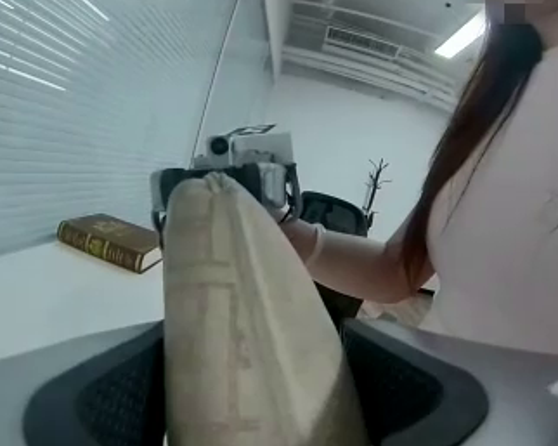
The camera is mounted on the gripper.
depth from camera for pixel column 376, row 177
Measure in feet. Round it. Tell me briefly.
Looks like 12 feet.

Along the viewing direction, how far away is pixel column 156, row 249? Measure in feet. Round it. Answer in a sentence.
The camera is 2 feet from pixel column 156, row 249.

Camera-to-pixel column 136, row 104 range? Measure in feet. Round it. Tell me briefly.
Approximately 2 feet.

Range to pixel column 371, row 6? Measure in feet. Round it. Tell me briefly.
Depth: 8 feet.

